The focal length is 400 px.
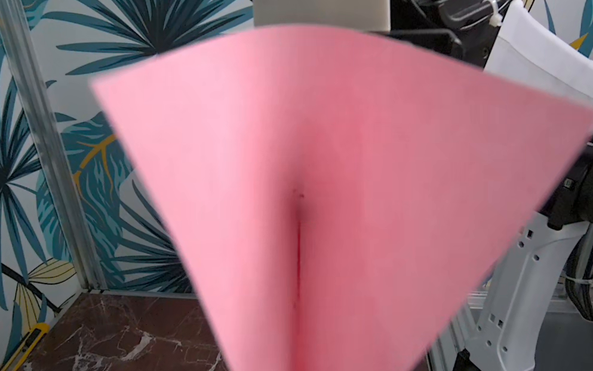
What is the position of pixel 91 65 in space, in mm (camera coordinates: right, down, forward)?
(-376, -204, 735)

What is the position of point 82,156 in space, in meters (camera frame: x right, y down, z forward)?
(-0.438, -0.054, 0.815)

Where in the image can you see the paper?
(331, 210)

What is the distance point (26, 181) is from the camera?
30.14 inches

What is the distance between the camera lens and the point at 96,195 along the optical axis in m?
0.852

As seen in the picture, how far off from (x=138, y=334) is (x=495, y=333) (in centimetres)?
62.4

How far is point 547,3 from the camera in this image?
615 millimetres

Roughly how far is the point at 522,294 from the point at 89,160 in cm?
78.7

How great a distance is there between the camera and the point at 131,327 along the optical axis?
2.542 feet

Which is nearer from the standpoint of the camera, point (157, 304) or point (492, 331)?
point (492, 331)

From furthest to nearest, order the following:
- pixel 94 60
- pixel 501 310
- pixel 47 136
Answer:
1. pixel 47 136
2. pixel 94 60
3. pixel 501 310

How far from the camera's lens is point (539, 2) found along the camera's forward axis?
0.615 metres

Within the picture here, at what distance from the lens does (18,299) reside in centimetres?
74.4

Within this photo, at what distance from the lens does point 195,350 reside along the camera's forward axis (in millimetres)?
718

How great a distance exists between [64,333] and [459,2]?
2.783 feet

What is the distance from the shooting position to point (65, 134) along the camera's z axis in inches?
31.46

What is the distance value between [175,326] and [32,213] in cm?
34.8

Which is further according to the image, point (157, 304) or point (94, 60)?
point (157, 304)
